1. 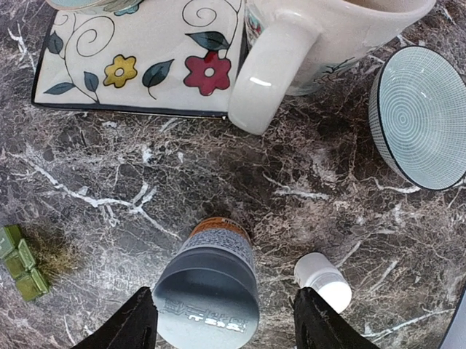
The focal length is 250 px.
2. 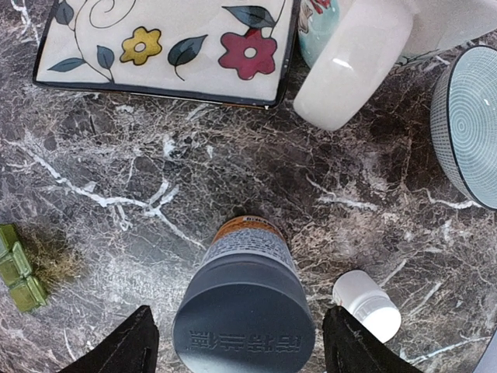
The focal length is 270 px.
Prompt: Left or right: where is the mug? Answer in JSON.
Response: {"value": "right"}

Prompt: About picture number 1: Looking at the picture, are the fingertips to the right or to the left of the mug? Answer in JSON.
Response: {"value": "left"}

